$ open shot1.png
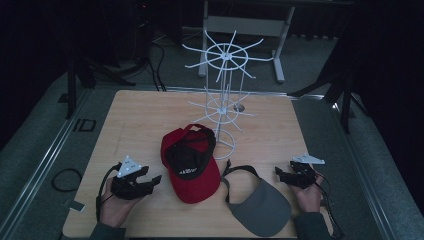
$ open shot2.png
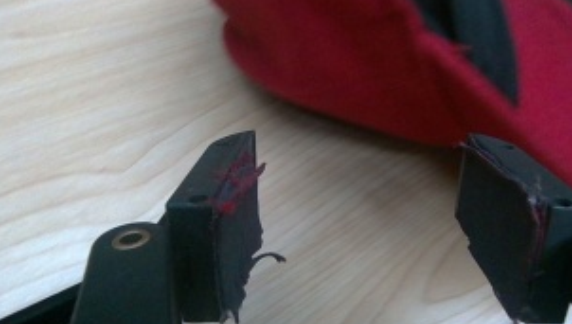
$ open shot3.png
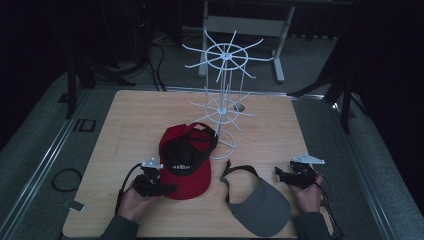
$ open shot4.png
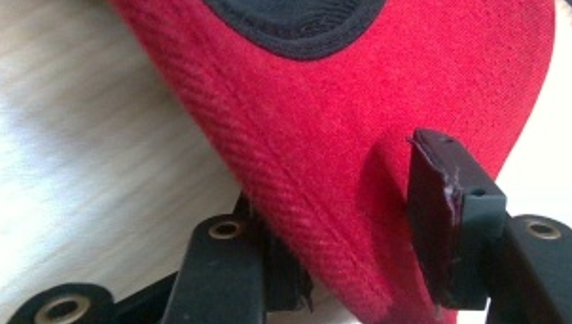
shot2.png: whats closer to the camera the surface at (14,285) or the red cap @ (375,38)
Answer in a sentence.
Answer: That would be the red cap @ (375,38).
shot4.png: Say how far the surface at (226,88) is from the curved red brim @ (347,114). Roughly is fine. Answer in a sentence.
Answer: It's about 39 mm.
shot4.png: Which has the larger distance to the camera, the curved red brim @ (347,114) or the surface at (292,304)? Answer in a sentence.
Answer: The curved red brim @ (347,114) sits farther back.
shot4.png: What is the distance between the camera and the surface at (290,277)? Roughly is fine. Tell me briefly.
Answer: 77 mm from the camera.
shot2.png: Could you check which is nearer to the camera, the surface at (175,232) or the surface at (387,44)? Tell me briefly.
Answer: The surface at (175,232), I think.
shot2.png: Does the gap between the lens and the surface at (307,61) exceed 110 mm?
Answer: yep
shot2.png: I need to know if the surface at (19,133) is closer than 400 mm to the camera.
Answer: yep
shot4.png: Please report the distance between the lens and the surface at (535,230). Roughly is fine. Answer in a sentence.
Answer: The depth is 70 mm.
